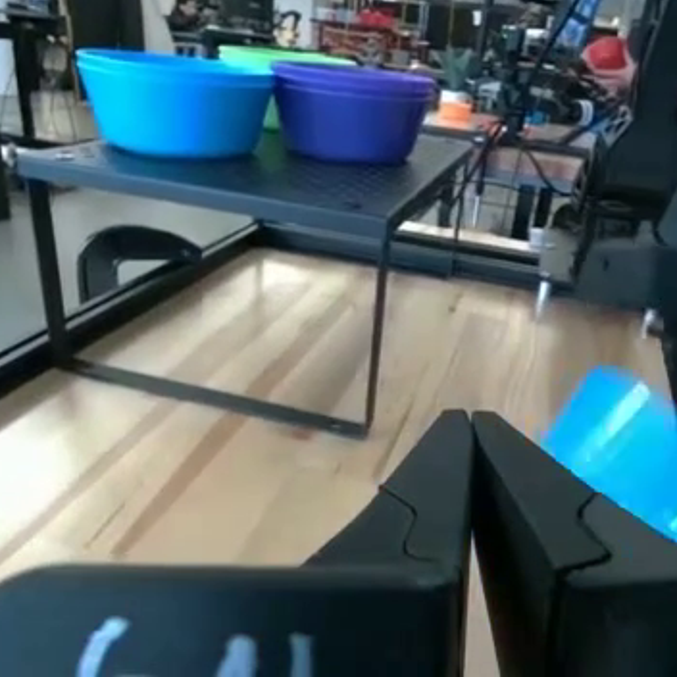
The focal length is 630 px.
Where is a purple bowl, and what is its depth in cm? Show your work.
Location: (347, 127)
Edges: (281, 120), (418, 134)
Apparent size = √((418 − 281)² + (134 − 120)²) = 138 px
True size ≈ 9.8 cm
Depth = focal length × true size / apparent size = 630 × 9.8 / 138 = 44.7 cm
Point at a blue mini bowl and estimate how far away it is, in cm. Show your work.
Location: (179, 106)
Edges: (88, 98), (262, 117)
Apparent size = √((262 − 88)² + (117 − 98)²) = 175 px
True size ≈ 10.2 cm
Depth = focal length × true size / apparent size = 630 × 10.2 / 175 = 36.7 cm
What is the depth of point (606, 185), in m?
0.58
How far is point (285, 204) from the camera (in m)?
0.33
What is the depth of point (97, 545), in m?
0.28
